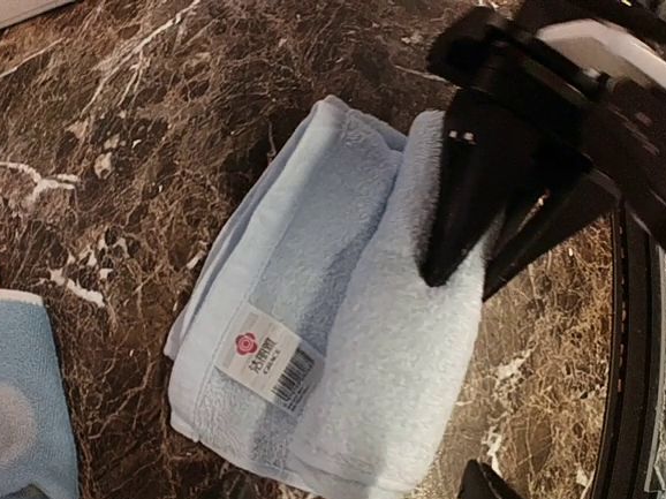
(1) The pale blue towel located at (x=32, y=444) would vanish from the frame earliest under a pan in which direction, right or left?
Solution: right
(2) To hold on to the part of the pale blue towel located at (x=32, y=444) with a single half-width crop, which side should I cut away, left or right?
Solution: right
